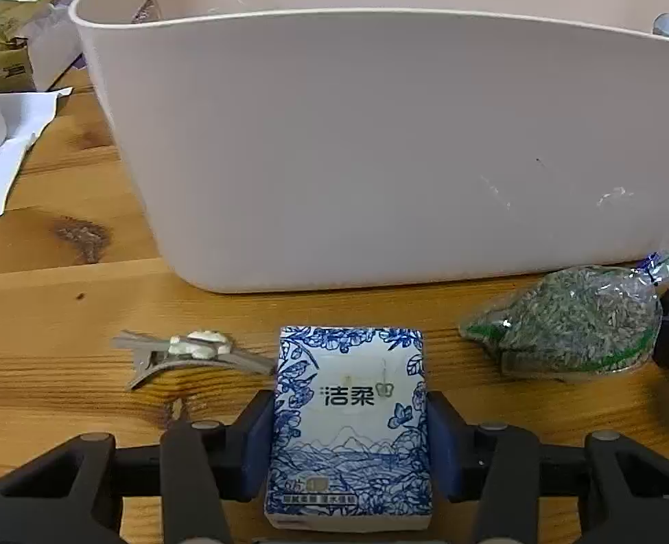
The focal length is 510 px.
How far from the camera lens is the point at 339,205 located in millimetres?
158

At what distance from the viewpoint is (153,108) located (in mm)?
125

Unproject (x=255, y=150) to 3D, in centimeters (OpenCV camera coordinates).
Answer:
(-2.2, -3.4, 13.8)

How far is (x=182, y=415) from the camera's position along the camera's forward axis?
0.17m

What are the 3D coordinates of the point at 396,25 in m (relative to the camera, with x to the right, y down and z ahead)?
(0.014, -0.057, 0.109)

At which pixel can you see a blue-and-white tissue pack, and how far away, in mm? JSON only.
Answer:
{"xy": [348, 422], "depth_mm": 139}

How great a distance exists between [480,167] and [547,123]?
2.5 cm

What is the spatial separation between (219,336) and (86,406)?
5.9 centimetres

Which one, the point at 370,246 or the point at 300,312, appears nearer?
the point at 370,246

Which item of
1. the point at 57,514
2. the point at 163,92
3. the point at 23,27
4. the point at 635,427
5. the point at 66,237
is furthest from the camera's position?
the point at 23,27

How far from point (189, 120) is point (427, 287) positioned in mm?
119

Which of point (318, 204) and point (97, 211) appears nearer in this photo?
point (318, 204)

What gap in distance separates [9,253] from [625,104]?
0.27 m

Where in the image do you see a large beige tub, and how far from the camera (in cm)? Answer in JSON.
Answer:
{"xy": [419, 121], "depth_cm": 13.2}

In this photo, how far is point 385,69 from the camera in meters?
0.12

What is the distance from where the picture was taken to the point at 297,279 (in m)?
0.19

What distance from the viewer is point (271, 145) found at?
137 mm

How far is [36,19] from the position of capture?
0.30 metres

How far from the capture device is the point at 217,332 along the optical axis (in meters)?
0.19

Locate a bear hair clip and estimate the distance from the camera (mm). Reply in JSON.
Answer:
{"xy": [192, 353], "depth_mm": 178}
